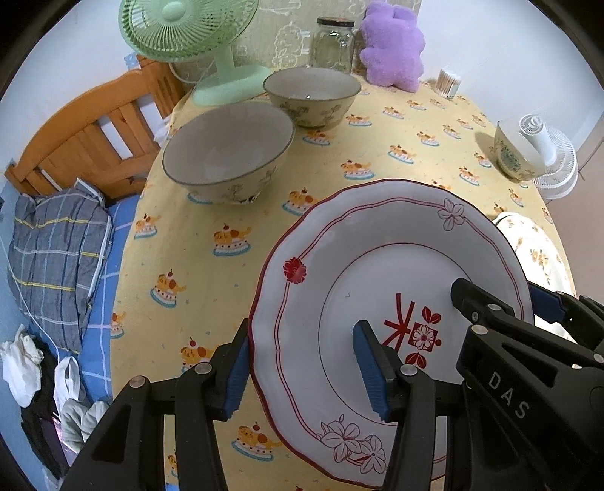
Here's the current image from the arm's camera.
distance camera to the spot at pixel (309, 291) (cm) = 12
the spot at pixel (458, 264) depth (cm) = 13
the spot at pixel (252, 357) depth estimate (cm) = 10
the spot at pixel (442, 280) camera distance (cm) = 13
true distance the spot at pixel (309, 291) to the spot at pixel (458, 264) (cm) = 10
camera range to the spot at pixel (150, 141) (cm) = 50
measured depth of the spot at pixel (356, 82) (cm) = 24
